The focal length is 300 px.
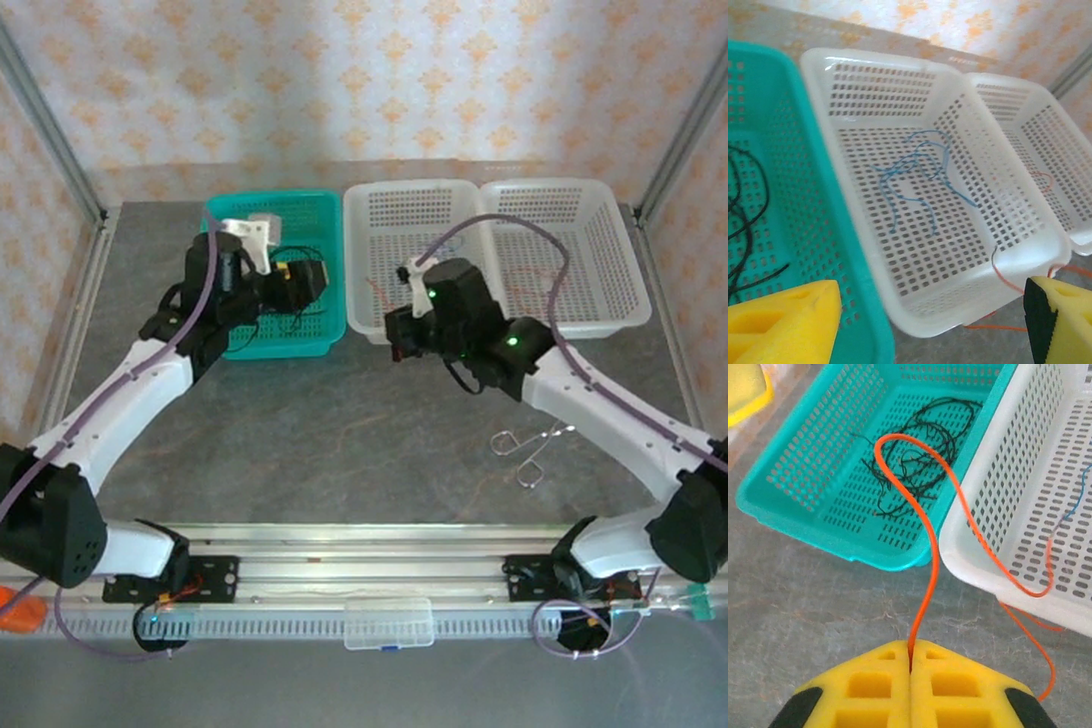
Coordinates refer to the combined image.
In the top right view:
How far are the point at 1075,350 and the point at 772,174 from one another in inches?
13.95

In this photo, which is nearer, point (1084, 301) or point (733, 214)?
point (1084, 301)

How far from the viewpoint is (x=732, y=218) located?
0.317 meters

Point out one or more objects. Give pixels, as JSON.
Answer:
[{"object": "blue cable", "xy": [893, 171]}]

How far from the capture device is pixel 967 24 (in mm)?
504

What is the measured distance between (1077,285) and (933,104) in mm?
398

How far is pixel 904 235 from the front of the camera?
0.397m

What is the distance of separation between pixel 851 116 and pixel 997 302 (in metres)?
0.322

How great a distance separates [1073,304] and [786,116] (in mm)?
328

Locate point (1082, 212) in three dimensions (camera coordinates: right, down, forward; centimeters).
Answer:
(34.7, 6.2, 57.6)

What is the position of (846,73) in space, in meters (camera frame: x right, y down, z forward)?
(-0.083, -0.143, 0.398)

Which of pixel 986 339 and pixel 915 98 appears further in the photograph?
pixel 915 98

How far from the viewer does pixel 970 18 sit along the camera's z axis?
49.7 centimetres

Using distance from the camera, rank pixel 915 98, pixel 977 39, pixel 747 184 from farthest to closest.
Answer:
1. pixel 977 39
2. pixel 915 98
3. pixel 747 184

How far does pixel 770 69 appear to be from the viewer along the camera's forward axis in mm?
334

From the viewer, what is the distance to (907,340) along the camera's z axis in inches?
12.90

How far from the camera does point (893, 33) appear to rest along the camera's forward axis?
1.549 feet

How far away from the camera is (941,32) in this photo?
50.3cm
